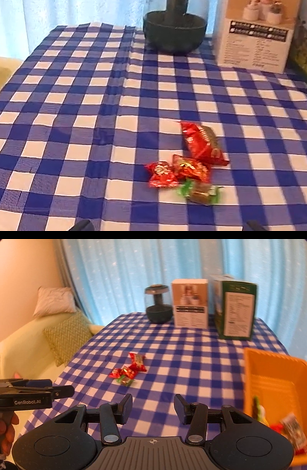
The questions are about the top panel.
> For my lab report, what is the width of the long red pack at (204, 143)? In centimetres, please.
3.8 centimetres
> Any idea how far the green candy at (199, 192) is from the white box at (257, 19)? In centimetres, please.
36.4 centimetres
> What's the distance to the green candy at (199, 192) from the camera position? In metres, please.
0.322 metres
